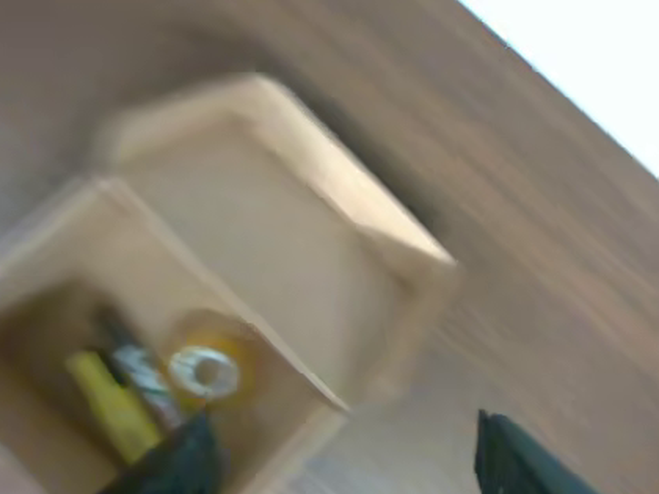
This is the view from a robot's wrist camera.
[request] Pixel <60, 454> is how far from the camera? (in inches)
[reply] 12.6 inches
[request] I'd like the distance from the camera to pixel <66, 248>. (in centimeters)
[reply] 32.7 centimeters
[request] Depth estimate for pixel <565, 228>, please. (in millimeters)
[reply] 429 millimeters
